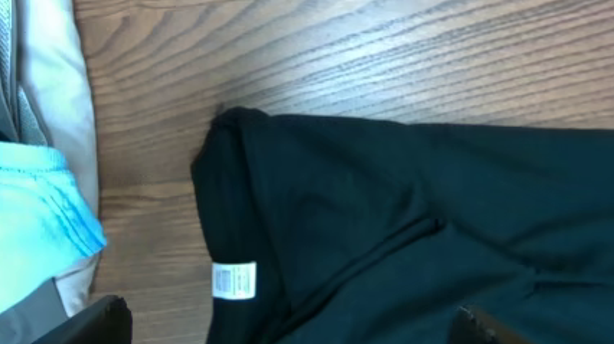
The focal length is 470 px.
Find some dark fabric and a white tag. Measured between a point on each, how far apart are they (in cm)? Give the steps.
Dark fabric: at (574, 229), depth ~ 35.3 cm
White tag: at (231, 277), depth ~ 34.5 cm
Gap across the image ~ 26.1 cm
Depth gap = 35.3 - 34.5 = 0.8 cm
Total distance = sqrt(gap across the image**2 + depth gap**2) = sqrt(26.1**2 + 0.8**2) = 26.1 cm
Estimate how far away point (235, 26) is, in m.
0.34
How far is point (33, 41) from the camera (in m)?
0.30
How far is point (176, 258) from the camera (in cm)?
35.1
